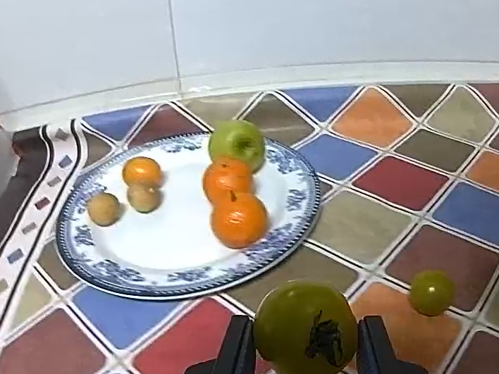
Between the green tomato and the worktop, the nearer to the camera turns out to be the green tomato.
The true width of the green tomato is 3 cm.
